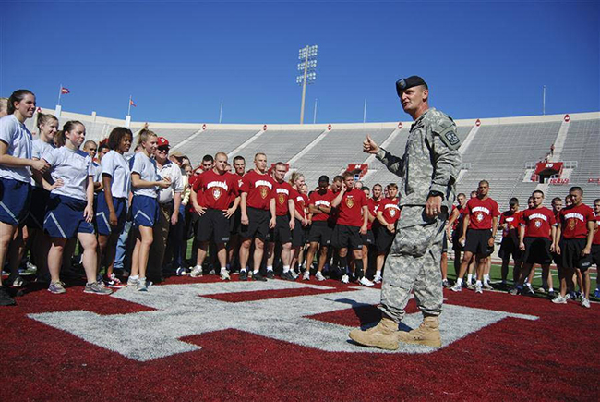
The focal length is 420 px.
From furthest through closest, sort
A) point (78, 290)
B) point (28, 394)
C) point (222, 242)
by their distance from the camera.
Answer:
1. point (222, 242)
2. point (78, 290)
3. point (28, 394)

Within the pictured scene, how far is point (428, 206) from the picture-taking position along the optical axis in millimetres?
3318

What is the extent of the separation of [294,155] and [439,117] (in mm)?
38332

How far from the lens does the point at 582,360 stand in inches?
130

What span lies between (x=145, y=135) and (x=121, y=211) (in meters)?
0.98

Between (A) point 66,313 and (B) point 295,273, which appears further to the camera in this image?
(B) point 295,273

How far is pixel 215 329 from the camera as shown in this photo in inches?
131

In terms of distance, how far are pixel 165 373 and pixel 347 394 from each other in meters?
1.00

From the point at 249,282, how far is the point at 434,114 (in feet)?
13.6

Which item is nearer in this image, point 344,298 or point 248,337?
point 248,337

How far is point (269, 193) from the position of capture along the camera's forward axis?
738cm

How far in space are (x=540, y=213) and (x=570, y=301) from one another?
5.50 feet

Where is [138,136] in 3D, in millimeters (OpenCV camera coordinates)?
(-2046, -821, 5398)

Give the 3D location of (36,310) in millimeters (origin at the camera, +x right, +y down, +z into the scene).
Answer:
(-2226, 920, 3590)

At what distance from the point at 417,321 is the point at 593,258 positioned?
5799 millimetres

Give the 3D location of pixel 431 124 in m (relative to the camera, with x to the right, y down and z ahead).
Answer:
(1.06, -0.62, 3.44)

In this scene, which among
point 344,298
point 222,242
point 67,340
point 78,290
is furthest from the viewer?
point 222,242

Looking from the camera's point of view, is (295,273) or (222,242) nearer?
(222,242)

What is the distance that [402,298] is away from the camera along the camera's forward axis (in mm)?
3348

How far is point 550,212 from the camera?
817cm

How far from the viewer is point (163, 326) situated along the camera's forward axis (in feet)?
10.8

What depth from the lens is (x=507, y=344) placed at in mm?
3623

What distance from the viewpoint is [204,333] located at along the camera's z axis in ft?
10.5
